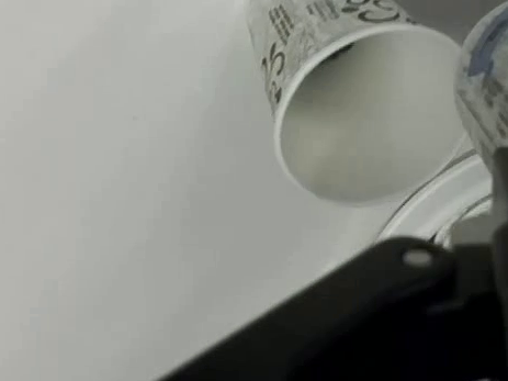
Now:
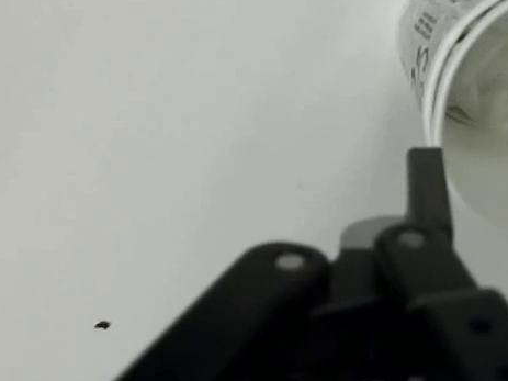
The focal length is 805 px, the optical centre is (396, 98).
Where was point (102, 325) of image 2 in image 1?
out of view
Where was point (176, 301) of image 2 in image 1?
out of view
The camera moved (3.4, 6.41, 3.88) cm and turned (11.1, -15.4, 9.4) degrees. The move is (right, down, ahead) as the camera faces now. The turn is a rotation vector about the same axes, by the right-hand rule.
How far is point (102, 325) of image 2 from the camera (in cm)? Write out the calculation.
Match in image 1: out of view, so can't triangulate
Depth by eye ≈ 38.1 cm
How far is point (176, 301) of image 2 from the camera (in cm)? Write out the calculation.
Match in image 1: out of view, so can't triangulate
Depth by eye ≈ 38.5 cm
